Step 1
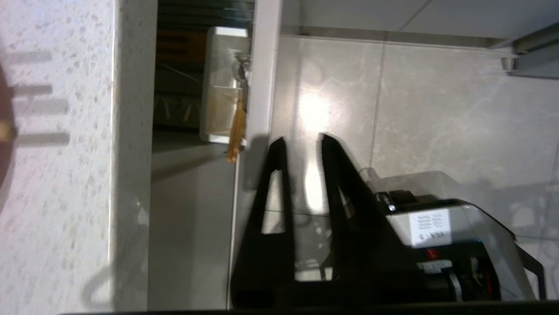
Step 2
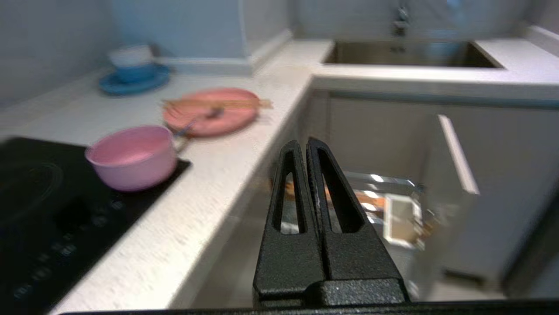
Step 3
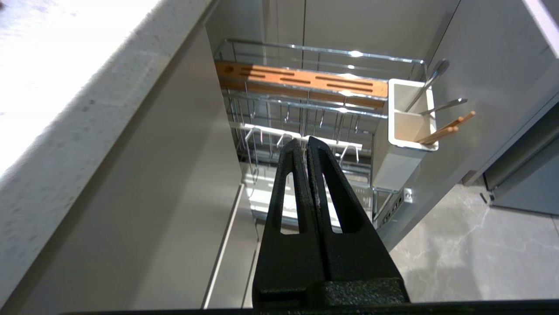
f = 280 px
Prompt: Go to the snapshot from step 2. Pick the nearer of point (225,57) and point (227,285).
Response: Point (227,285).

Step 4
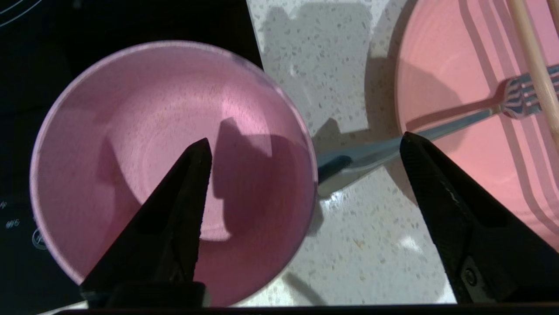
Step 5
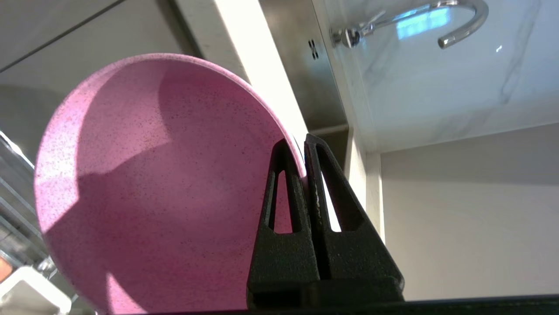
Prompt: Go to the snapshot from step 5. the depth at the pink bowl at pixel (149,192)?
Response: 7.0 in.

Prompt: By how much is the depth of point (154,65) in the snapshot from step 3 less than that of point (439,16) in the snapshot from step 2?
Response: 34.5 in.

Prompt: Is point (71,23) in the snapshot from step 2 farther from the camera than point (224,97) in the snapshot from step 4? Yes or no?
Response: Yes.

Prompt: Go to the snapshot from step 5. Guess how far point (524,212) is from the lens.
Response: 23.2 in.

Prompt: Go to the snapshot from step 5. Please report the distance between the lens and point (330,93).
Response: 29.7 in.

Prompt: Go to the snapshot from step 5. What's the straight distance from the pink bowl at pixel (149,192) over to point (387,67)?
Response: 30.6 in.

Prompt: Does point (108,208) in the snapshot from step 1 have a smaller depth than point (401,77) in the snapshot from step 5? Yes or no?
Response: Yes.

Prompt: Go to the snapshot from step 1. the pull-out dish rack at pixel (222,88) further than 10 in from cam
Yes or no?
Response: Yes.

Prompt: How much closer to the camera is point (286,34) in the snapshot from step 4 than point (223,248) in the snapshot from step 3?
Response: 14.5 in.

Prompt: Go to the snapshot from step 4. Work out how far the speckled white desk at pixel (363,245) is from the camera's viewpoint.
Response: 7.8 in.

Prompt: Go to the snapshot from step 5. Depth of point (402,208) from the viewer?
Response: 28.1 in.

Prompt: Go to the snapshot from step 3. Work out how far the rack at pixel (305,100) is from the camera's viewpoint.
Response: 23.2 in.

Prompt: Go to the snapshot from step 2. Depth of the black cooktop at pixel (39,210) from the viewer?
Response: 15.4 in.

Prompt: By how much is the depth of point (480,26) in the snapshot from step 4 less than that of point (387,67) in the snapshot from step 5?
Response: 23.7 in.

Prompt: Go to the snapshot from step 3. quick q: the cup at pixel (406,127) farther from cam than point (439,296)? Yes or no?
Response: No.

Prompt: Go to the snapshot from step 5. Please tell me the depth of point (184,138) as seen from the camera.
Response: 6.8 in.

